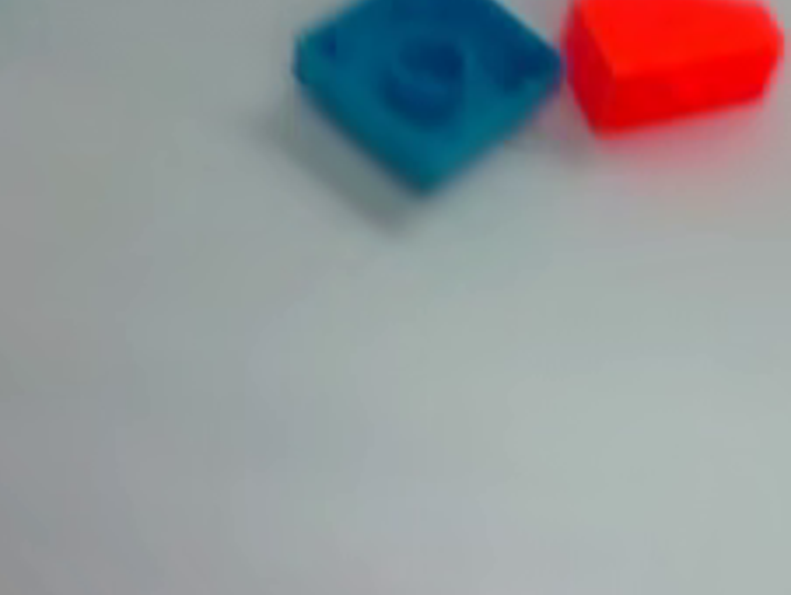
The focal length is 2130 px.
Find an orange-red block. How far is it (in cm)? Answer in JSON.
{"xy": [656, 50], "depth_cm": 34.5}
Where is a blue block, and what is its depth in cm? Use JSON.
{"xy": [421, 68], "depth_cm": 34.4}
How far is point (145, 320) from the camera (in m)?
0.317
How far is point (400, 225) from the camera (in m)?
0.335
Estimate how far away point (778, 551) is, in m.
0.313
